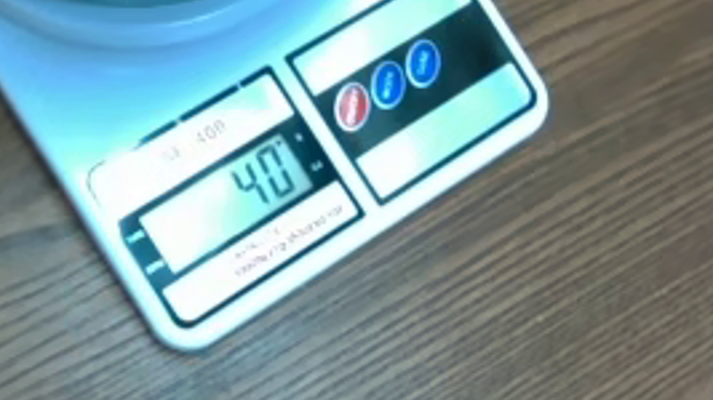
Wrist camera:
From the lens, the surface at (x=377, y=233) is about 27 centimeters away.
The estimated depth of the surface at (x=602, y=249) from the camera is 31 centimeters.
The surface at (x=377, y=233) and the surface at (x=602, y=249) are 8 centimeters apart.
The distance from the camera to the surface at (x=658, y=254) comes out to 31 centimeters.
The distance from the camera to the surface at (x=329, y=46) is 28 centimeters.
